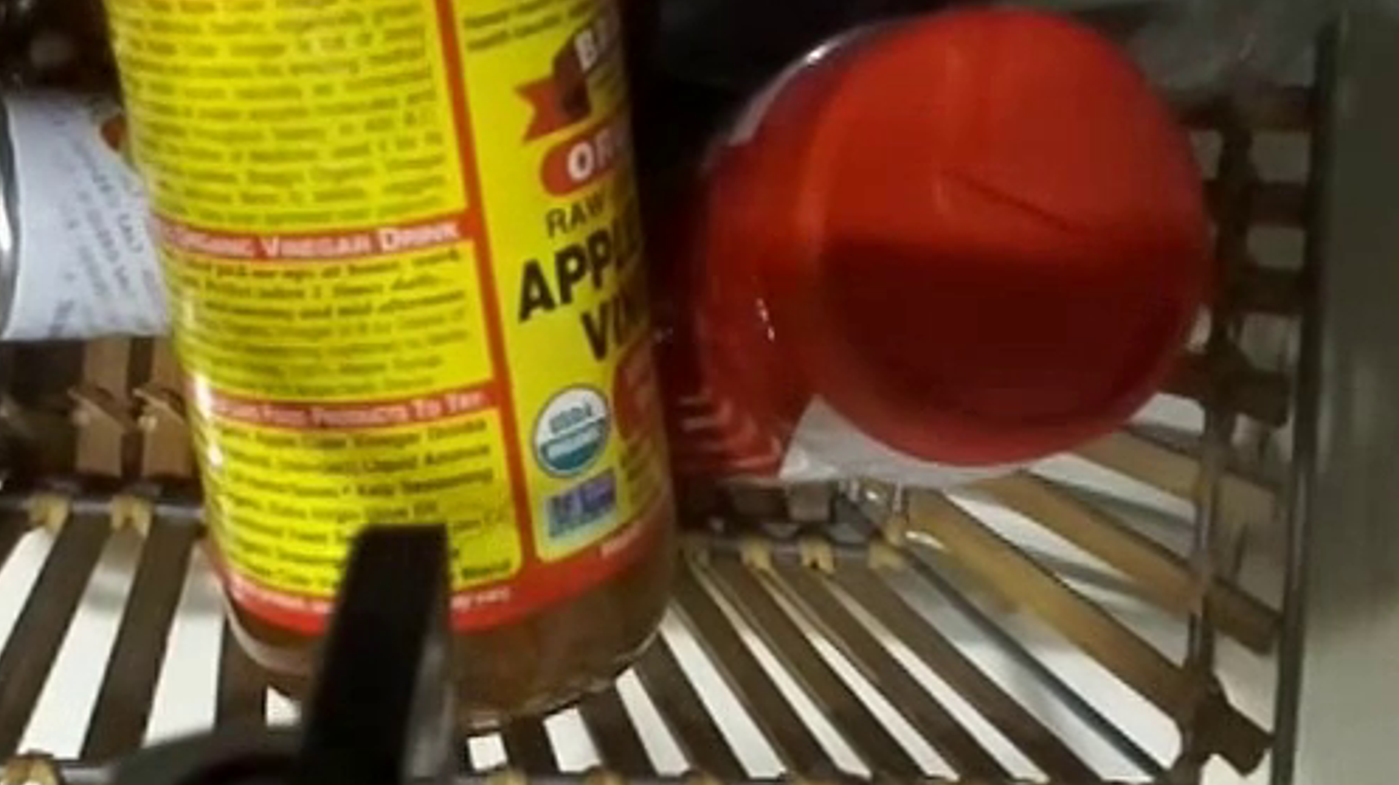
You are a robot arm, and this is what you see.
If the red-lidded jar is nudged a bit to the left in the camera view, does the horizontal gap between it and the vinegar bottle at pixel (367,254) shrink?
Yes
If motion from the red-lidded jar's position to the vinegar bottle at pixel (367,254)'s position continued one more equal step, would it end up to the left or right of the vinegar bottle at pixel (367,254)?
Left
